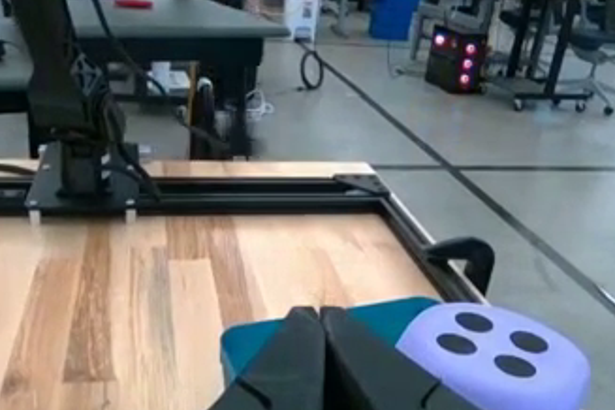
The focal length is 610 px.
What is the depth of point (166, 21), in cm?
117.6
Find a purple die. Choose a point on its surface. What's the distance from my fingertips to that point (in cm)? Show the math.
Where the fingertips would meet: pixel (320, 329), depth ≈ 10.9 cm
Purple die: pixel (499, 358), depth ≈ 26.8 cm
Forward = object depth - fingertip depth = 26.8 - 10.9 = 15.9 cm
Right of the fingertips ≈ 9.5 cm
Down from the fingertips ≈ 4.0 cm
Distance = sqrt(forward^2 + right^2 + down^2) = sqrt(15.9^2 + 9.5^2 + 4.0^2) = 18.9 cm
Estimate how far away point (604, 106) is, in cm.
476.7
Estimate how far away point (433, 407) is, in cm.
6.8
